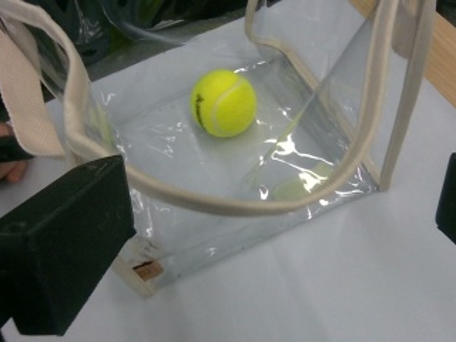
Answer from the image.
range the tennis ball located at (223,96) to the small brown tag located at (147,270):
0.17 meters.
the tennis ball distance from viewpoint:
0.30 meters.
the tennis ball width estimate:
0.06 meters.
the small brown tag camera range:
0.25 meters.
